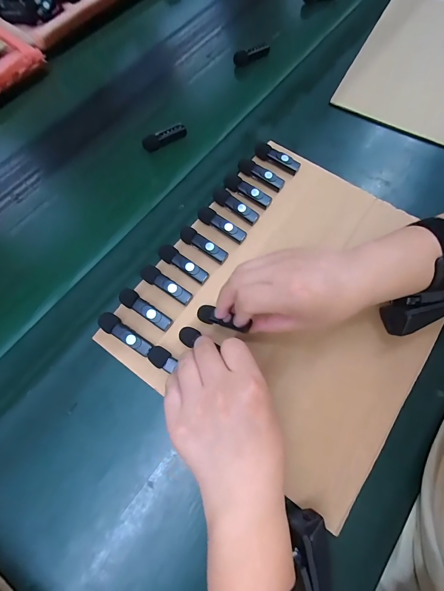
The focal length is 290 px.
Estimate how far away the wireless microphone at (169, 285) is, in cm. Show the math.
Edge pixels: (143, 268), (189, 302)
Physical size parallel to the image plane ≈ 6.4 cm
Size in pixels = √((189 - 143)² + (302 - 268)²) = 57 px
Distance from the camera = focal length × physical size / size in pixels = 290 × 6.4 / 57 = 32.6 cm
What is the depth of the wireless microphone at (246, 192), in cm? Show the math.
Edge pixels: (225, 177), (269, 204)
Physical size parallel to the image plane ≈ 6.6 cm
Size in pixels = √((269 - 225)² + (204 - 177)²) = 52 px
Distance from the camera = focal length × physical size / size in pixels = 290 × 6.6 / 52 = 36.8 cm
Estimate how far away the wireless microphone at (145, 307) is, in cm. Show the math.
Edge pixels: (121, 292), (168, 328)
Physical size parallel to the image plane ≈ 6.5 cm
Size in pixels = √((168 - 121)² + (328 - 292)²) = 59 px
Distance from the camera = focal length × physical size / size in pixels = 290 × 6.5 / 59 = 31.9 cm
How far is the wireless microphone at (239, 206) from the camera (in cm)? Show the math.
Edge pixels: (214, 191), (256, 221)
Physical size parallel to the image plane ≈ 6.4 cm
Size in pixels = √((256 - 214)² + (221 - 191)²) = 52 px
Distance from the camera = focal length × physical size / size in pixels = 290 × 6.4 / 52 = 35.7 cm
